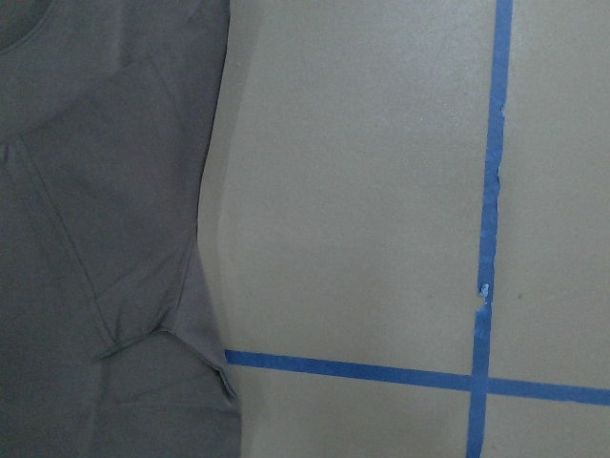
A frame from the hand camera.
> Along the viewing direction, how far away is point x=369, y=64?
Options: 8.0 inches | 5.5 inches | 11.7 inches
11.7 inches
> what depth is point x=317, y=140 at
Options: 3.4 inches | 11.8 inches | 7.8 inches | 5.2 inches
11.8 inches
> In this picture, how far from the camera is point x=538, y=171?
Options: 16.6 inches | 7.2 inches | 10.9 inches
10.9 inches
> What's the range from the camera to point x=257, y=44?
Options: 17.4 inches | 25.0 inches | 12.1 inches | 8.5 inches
12.1 inches
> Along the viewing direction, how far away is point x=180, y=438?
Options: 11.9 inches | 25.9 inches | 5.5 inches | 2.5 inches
11.9 inches
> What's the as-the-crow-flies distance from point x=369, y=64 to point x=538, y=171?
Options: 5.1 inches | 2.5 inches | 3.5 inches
5.1 inches
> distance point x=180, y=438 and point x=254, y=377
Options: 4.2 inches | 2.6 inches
2.6 inches
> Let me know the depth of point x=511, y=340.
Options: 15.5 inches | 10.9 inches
10.9 inches
